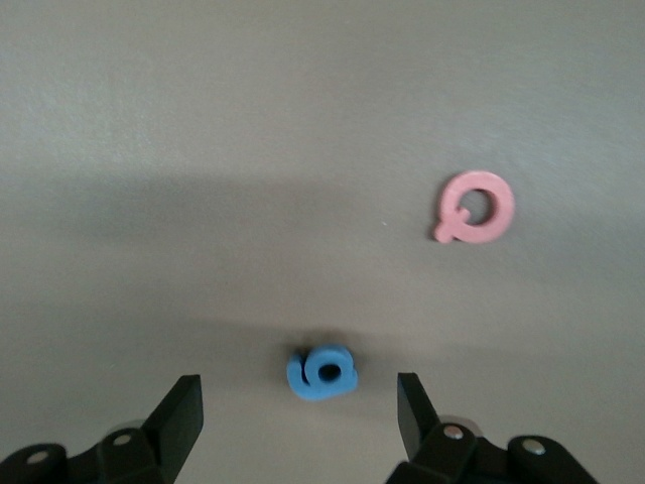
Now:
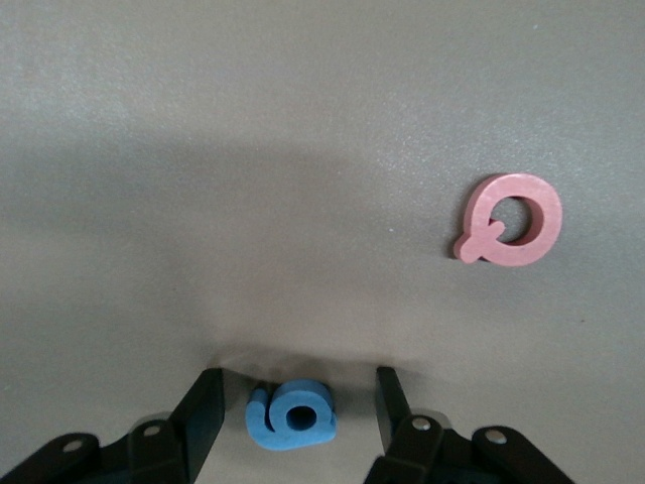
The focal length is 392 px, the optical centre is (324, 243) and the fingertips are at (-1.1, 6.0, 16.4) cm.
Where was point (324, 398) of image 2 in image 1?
[345, 357]
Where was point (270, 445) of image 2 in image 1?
[308, 395]
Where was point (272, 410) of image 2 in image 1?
[307, 369]
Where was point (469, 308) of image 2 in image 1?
[451, 278]
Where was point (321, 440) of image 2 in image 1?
[347, 389]
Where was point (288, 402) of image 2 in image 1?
[319, 362]
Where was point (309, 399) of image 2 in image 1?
[335, 359]
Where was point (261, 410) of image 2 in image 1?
[298, 369]
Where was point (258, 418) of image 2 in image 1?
[296, 375]
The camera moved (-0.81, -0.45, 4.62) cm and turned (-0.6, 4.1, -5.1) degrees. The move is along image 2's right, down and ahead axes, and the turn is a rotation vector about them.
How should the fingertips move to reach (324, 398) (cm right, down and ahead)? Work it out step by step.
In image 1: (345, 357)
Lens distortion: small
Without the rotation = (345, 357) rotated by (0.6, -4.1, 5.1) degrees = (307, 353)
Shift in y = 353 − 398 = -45 px
Pixels from centre = 353 − 243 = 110 px
Depth = (focal length × move down − pixels from centre × move ahead) / shift = (392 × (-0.45) − 110 × 4.62) / (-45) = (-176.4 − 508.2) / (-45) = -684.6 / (-45) = 15.2 cm
Right of the camera = (x − centre x) × depth / focal length = (324 − 324) × 15.2 / 392 = 0.0 cm
Down from the camera = (y − centre y) × depth / focal length = (398 − 243) × 15.2 / 392 = 6.0 cm
Offset = (right, down, depth) − fingertips = (0.0, 6.0, 15.2) − (-1.1, 6.0, 16.4) = (1.1, 0.0, -1.2) cm
Would the fingertips close on that exact spot? yes
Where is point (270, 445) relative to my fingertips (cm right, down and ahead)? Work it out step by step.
In image 1: (308, 395)
Lens distortion: small
Without the rotation = (308, 395) rotated by (0.6, -4.1, 5.1) degrees = (267, 388)
Shift in y = 388 − 445 = -57 px
Pixels from centre = 388 − 243 = 145 px
Depth = (focal length × move down − pixels from centre × move ahead) / shift = (392 × (-0.45) − 145 × 4.62) / (-57) = (-176.4 − 669.9) / (-57) = -846.3 / (-57) = 14.8 cm
Right of the camera = (x − centre x) × depth / focal length = (270 − 324) × 14.8 / 392 = -2.0 cm
Down from the camera = (y − centre y) × depth / focal length = (445 − 243) × 14.8 / 392 = 7.6 cm
Offset = (right, down, depth) − fingertips = (-2.0, 7.6, 14.8) − (-1.1, 6.0, 16.4) = (-0.9, 1.6, -1.6) cm
Would the fingertips close on that exact spot? maybe
